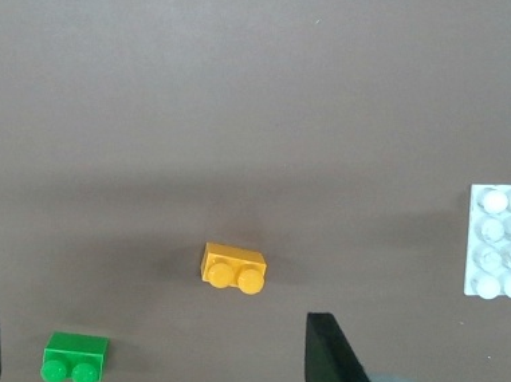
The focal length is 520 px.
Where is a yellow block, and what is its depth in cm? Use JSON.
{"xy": [232, 267], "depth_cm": 53.3}
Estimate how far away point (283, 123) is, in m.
0.560
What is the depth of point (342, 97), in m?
0.558
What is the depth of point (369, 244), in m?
0.576
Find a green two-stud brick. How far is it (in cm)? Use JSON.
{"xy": [74, 355], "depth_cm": 53.8}
